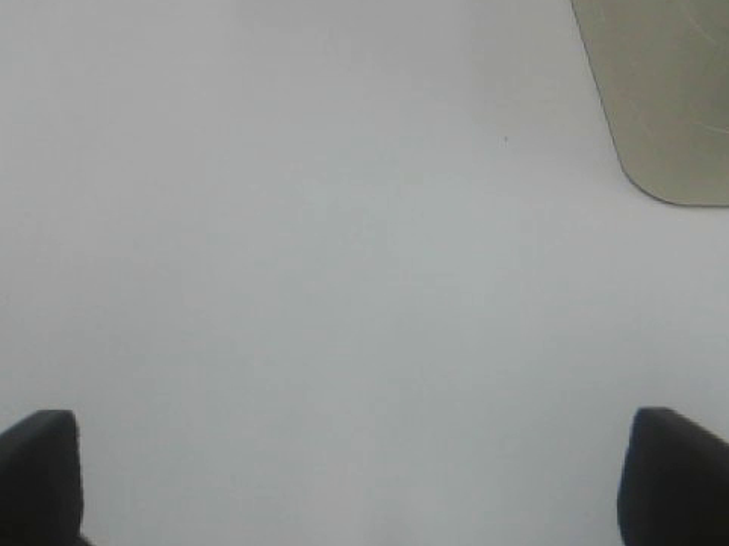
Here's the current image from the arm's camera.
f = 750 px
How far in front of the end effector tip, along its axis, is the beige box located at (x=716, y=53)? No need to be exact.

Something like 24 cm.

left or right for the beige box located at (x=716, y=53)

Looks like right.

